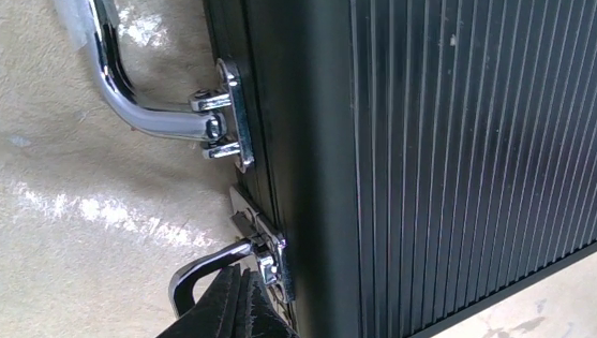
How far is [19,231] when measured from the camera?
0.15 metres

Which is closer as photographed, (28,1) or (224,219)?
(28,1)

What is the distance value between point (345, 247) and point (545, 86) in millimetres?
76

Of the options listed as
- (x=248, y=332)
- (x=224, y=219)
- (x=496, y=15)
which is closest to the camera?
(x=248, y=332)

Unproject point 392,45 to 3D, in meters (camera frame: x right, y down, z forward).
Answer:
(0.022, -0.028, 0.110)

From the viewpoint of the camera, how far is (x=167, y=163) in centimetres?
16.4

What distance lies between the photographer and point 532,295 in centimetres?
33.4

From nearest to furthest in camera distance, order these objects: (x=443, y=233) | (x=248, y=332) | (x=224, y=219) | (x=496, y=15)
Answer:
(x=248, y=332) → (x=496, y=15) → (x=443, y=233) → (x=224, y=219)

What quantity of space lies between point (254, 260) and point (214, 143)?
4.1 centimetres

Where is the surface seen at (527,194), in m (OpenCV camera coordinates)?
(0.077, 0.009, 0.161)

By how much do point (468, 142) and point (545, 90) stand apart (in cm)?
2.9

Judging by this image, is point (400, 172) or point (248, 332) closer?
point (248, 332)

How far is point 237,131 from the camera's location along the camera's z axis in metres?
0.13

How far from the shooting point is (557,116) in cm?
15.1

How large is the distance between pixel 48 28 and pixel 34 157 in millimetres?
40

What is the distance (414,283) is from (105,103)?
116 mm

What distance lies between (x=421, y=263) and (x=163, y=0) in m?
0.12

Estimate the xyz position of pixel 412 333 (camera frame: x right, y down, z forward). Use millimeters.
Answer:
(40, 59, 164)

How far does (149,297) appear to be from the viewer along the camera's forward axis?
18.3 centimetres

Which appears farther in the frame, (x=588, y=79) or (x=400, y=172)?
(x=588, y=79)

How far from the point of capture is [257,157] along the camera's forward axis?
0.439 ft

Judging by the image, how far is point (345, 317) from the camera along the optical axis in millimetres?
143

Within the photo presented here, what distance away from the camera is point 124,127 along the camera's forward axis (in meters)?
0.15
